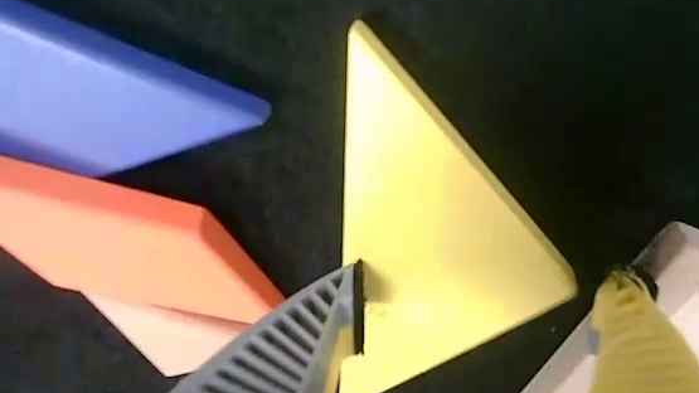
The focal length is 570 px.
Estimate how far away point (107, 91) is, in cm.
9.8
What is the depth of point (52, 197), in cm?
10.6
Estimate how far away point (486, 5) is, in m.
0.097
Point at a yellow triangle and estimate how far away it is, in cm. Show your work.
Position in the image: (428, 242)
Edges: (342, 215), (530, 219)
Apparent size = √((530 − 342)² + (219 − 215)²) = 188 px
True size ≈ 3.8 cm
Distance = focal length × true size ÷ apparent size = 570 × 3.8 ÷ 188 = 11.5 cm
